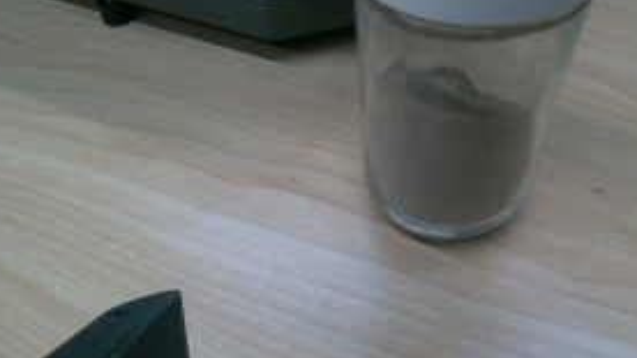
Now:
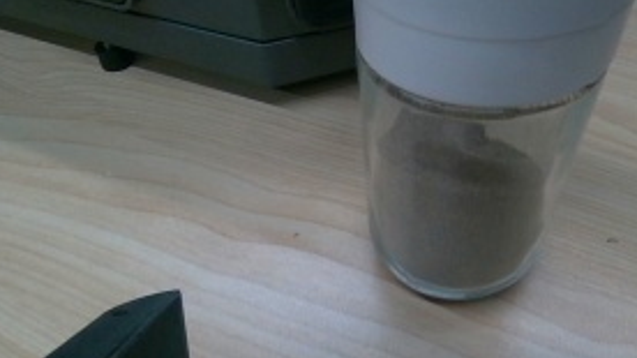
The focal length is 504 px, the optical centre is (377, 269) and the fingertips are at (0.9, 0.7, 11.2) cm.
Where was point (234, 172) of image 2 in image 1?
[233, 122]
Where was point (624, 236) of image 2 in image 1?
[610, 187]
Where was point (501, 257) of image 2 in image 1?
[490, 194]
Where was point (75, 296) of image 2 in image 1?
[76, 233]
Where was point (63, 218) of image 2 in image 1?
[65, 161]
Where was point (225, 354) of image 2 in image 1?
[220, 288]
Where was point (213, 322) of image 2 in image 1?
[211, 258]
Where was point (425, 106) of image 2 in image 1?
[420, 29]
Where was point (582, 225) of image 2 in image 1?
[570, 176]
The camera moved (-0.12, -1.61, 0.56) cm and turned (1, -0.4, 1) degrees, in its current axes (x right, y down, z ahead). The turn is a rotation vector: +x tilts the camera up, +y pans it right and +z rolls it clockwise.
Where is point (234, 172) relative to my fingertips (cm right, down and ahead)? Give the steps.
In image 1: (233, 122)
Lens distortion: small
Corrected for the turn = (233, 122) rotated by (-1, 0.4, -1) degrees = (235, 134)
Disparity in y = 134 - 172 = -38 px
Pixels from centre = 134 - 269 = -135 px
Depth = (focal length * move down - pixels from centre * move ahead) / disparity = (504 * (-1.61) - (-135) * 0.56) / (-38) = (-811.44 - (-75.6)) / (-38) = -735.84 / (-38) = 19.4 cm
Right of the camera = (x - centre x) * depth / focal length = (234 - 377) * 19.4 / 504 = -5.5 cm
Down from the camera = (y - centre y) * depth / focal length = (172 - 269) * 19.4 / 504 = -3.7 cm
Offset = (right, down, depth) - fingertips = (-5.5, -3.7, 19.4) - (0.9, 0.7, 11.2) = (-6.4, -4.4, 8.2) cm
Between the fingers? no
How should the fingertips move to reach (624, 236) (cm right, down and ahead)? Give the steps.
In image 1: (610, 187)
Lens distortion: small
Corrected for the turn = (610, 187) rotated by (-1, 0.4, -1) degrees = (612, 192)
Disparity in y = 192 - 236 = -44 px
Pixels from centre = 192 - 269 = -77 px
Depth = (focal length * move down - pixels from centre * move ahead) / disparity = (504 * (-1.61) - (-77) * 0.56) / (-44) = (-811.44 - (-43.12)) / (-44) = -768.32 / (-44) = 17.5 cm
Right of the camera = (x - centre x) * depth / focal length = (624 - 377) * 17.5 / 504 = 8.6 cm
Down from the camera = (y - centre y) * depth / focal length = (236 - 269) * 17.5 / 504 = -1.1 cm
Offset = (right, down, depth) - fingertips = (8.6, -1.1, 17.5) - (0.9, 0.7, 11.2) = (7.7, -1.8, 6.3) cm
Between the fingers? no
